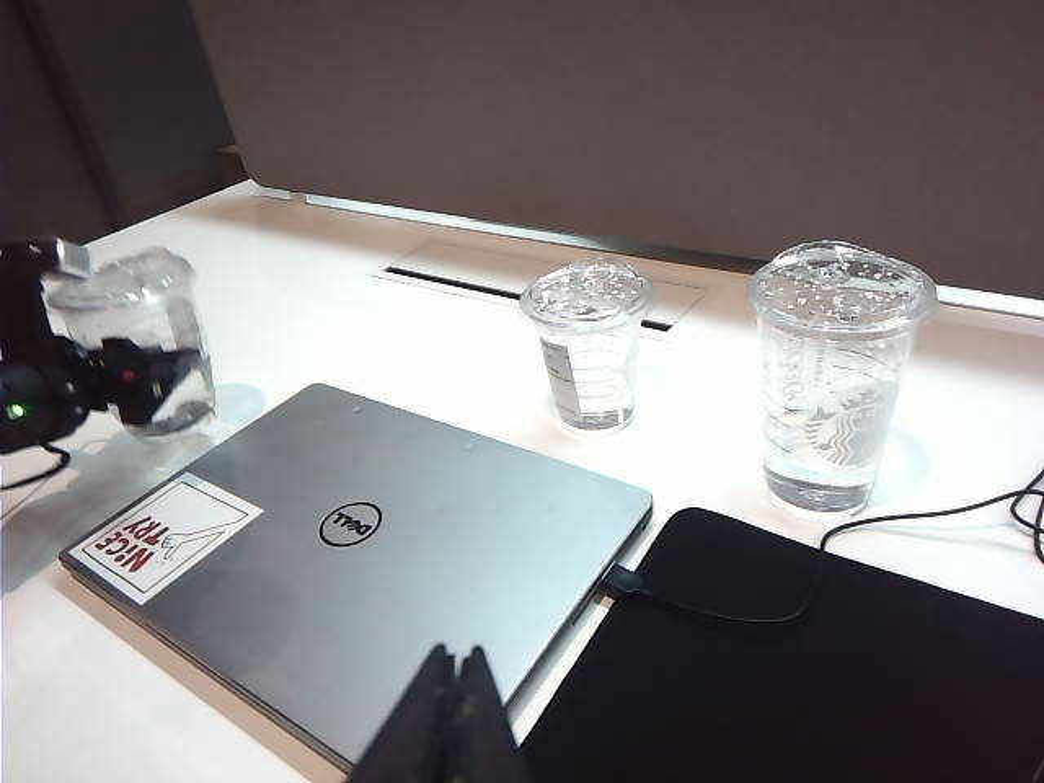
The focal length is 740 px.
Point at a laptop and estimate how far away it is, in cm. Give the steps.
Pixel: (377, 547)
Edges: (224, 713), (442, 422)
Span in pixels = sqrt((442 - 224)^2 + (713 - 422)^2) = 364 px
Actual span ≈ 23.8 cm
Depth = focal length * actual span / span in pixels = 740 * 23.8 / 364 = 48.4 cm
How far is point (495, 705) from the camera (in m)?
0.084
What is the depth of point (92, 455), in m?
0.613
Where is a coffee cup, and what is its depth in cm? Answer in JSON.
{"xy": [139, 335], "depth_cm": 52.0}
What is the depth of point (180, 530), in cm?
49.2
